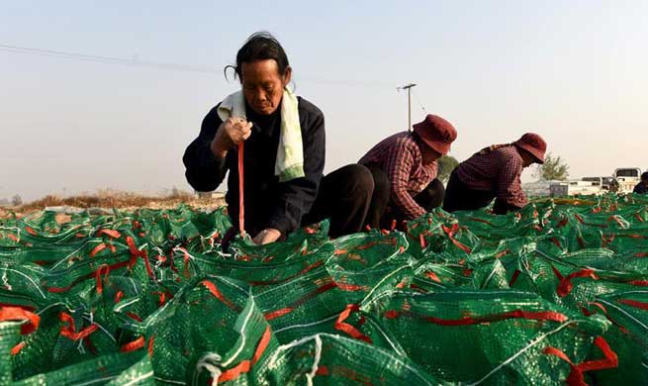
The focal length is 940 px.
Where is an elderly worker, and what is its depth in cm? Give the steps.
Pixel: (274, 153)
Edges: (236, 54), (331, 235)
Size in the image = √((331 − 236)² + (235 − 54)²) = 204 px
Real size ≈ 76.0 cm
Distance = focal length × real size / size in the image = 940 × 76.0 / 204 = 350.2 cm
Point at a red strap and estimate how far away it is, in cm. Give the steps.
Pixel: (487, 318)
Edges: (388, 318), (566, 316)
Size in the image = √((566 − 388)² + (318 − 316)²) = 178 px
Real size ≈ 36.3 cm
Distance = focal length × real size / size in the image = 940 × 36.3 / 178 = 191.7 cm
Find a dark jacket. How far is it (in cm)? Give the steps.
Pixel: (261, 169)
Edges: (186, 168), (323, 170)
Size in the image = √((323 − 186)² + (170 − 168)²) = 137 px
Real size ≈ 52.2 cm
Distance = focal length × real size / size in the image = 940 × 52.2 / 137 = 358.2 cm
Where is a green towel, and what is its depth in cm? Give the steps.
Pixel: (286, 137)
Edges: (237, 91), (304, 175)
Size in the image = √((304 − 237)² + (175 − 91)²) = 107 px
Real size ≈ 39.3 cm
Distance = focal length × real size / size in the image = 940 × 39.3 / 107 = 345.3 cm
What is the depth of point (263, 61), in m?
3.231
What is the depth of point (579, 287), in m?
2.219
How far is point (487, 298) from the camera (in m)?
1.951
